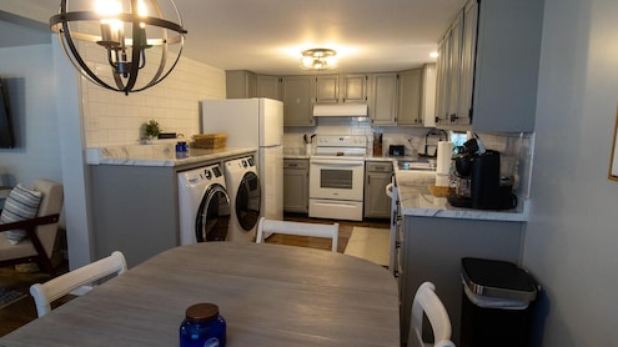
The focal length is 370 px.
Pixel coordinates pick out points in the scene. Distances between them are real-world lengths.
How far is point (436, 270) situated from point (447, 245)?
16cm

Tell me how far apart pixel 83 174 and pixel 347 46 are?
2675mm

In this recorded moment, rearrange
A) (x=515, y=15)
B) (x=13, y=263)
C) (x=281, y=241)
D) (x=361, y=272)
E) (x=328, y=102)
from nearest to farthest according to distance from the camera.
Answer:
(x=361, y=272), (x=515, y=15), (x=13, y=263), (x=281, y=241), (x=328, y=102)

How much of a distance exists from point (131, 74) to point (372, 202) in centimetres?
450

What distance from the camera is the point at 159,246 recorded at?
2.85 meters

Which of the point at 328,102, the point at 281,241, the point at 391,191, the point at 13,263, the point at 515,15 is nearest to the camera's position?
the point at 515,15

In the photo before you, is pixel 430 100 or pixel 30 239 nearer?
pixel 30 239

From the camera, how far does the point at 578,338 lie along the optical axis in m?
1.52

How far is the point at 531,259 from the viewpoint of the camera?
201 cm

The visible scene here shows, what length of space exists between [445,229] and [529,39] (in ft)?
3.61

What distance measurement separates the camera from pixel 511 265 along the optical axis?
201 cm

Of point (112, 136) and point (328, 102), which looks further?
point (328, 102)

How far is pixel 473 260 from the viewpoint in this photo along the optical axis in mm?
2047

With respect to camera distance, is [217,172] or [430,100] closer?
[217,172]

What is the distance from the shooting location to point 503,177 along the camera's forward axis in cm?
245

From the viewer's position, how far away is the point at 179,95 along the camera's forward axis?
13.4 ft

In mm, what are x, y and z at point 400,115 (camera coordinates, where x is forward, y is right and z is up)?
(5371, 1264, 816)

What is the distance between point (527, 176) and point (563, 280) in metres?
0.67

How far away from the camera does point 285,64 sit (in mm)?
4673

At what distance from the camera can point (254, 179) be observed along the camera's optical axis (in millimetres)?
4113

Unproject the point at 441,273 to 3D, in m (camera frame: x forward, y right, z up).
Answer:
(2.20, 0.76, -0.58)

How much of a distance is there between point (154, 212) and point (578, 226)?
8.56 feet

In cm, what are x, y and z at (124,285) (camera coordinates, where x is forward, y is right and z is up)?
(132, -69, -42)
